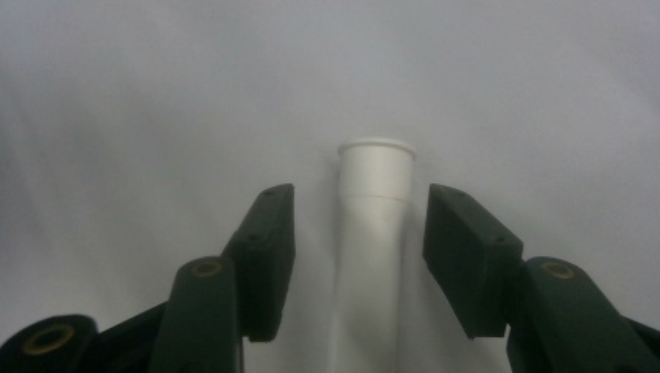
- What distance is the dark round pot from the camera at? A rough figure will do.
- I can't see the dark round pot here.
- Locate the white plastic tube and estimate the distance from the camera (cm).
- 374,233, 10 centimeters
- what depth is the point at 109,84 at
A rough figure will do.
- 16 centimeters
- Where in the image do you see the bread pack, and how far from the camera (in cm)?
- I can't answer that: there isn't a bread pack in the photo.
